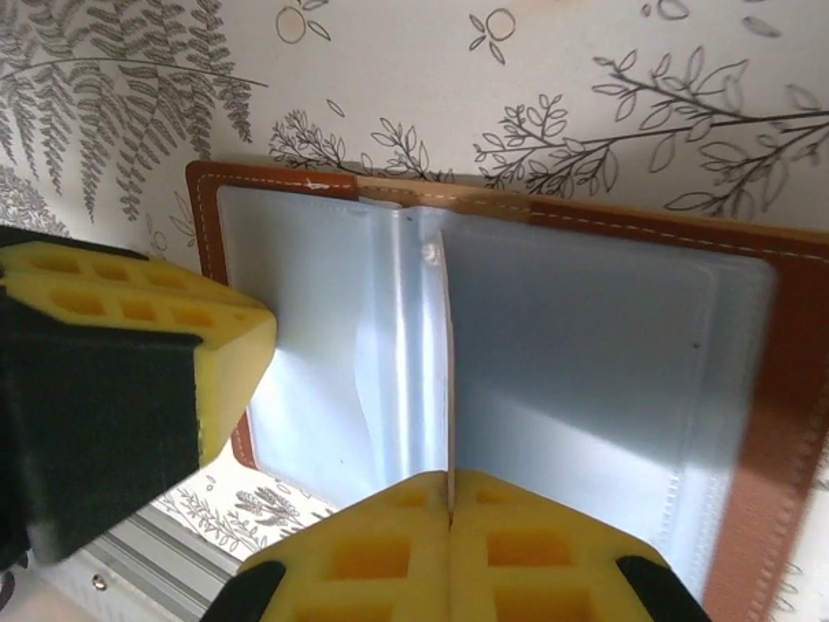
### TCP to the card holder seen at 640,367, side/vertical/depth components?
3.9 centimeters right, then 1.2 centimeters up, then 2.2 centimeters forward.

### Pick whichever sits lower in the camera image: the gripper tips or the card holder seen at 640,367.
The gripper tips.

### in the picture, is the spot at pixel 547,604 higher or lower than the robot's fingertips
Lower.

